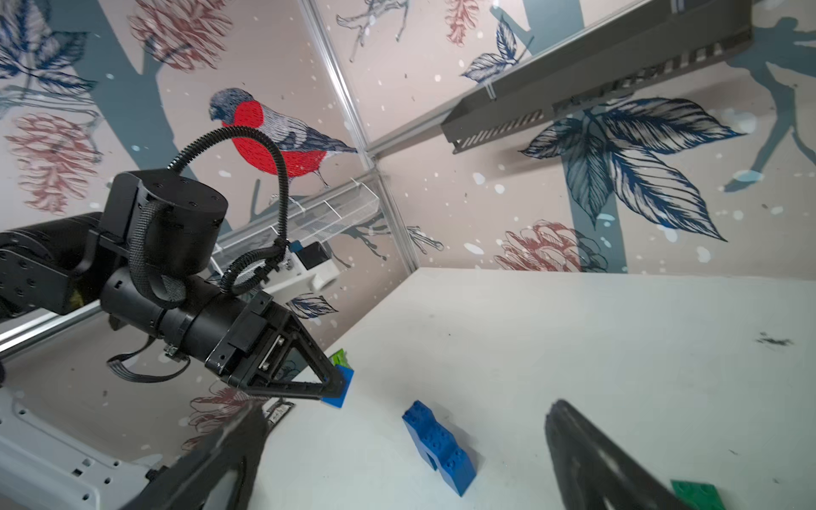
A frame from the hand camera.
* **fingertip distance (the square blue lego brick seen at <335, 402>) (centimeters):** 18.8
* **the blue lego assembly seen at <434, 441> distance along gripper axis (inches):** 6.3
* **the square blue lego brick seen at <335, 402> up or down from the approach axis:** down
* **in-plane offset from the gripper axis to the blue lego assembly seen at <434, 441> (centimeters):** right by 3.4; down by 27.0
